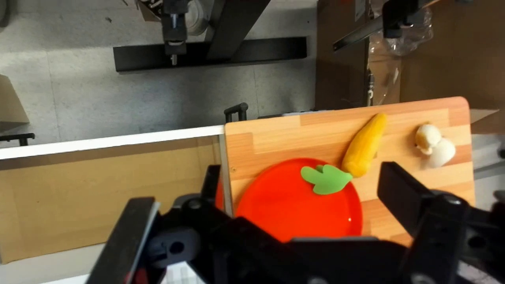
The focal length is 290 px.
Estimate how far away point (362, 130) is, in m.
0.42
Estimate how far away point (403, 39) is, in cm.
101.6
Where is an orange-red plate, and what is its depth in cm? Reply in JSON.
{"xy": [293, 213], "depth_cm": 40.4}
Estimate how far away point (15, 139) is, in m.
0.72
